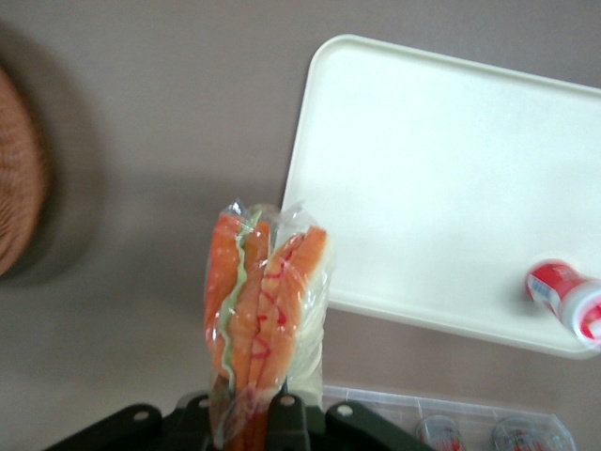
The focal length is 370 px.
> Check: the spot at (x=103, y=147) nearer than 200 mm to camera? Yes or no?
No.
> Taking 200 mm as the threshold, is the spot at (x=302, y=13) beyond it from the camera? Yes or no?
Yes.
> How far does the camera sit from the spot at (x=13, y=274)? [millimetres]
Approximately 425 mm.
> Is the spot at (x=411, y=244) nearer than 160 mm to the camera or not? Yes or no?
No.
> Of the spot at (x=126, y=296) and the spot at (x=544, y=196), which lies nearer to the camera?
Pretty sure it's the spot at (x=544, y=196).
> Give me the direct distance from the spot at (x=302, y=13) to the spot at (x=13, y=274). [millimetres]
Just about 433 mm.
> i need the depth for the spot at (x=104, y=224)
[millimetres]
Approximately 403 mm.
